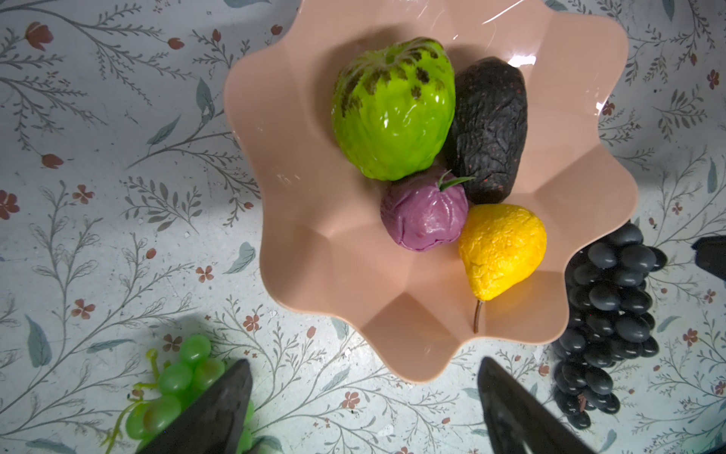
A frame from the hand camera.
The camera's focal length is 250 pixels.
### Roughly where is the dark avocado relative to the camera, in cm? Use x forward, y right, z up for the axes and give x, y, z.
(16.2, 7.7, 4.6)

